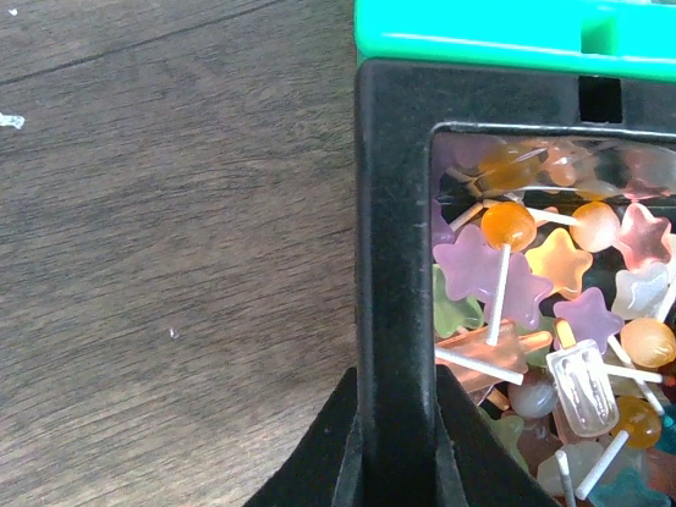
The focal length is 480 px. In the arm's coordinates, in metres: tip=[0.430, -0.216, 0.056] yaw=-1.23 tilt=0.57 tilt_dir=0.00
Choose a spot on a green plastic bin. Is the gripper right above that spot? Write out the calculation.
Green plastic bin: at (417, 14)
Spot straight below the gripper: (399, 393)
Gap right in the image: about -0.005 m (as if seen from straight overhead; perspective puts the point's pixel right of the landing spot)
Gap up in the image: about 0.059 m
Image right, in the arm's axes = (cos(yaw), sin(yaw)) = (cos(-1.23), sin(-1.23)) = (0.334, -0.942)
Image up, in the arm's axes = (-sin(yaw), cos(yaw)) = (0.942, 0.334)
Move = gap right * image right + gap up * image up = -0.005 * (0.334, -0.942) + 0.059 * (0.942, 0.334) = (0.054, 0.024) m
Goal = tip + move = (0.430, -0.216) + (0.054, 0.024) = (0.484, -0.192) m
Length of the move = sqrt(0.054^2 + 0.024^2) = 0.059 m
Lined up (within 0.02 m)? 0.059 >= 0.02, so no
